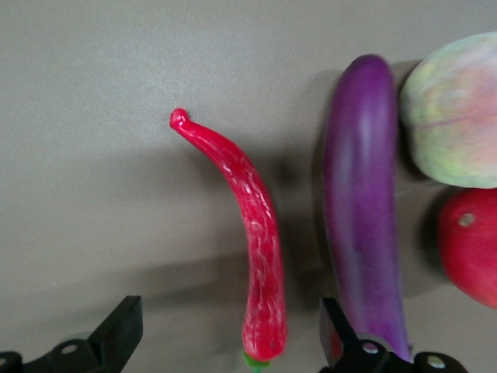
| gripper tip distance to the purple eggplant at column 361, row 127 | 12cm |
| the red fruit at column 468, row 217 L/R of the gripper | Right |
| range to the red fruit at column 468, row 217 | 17cm |
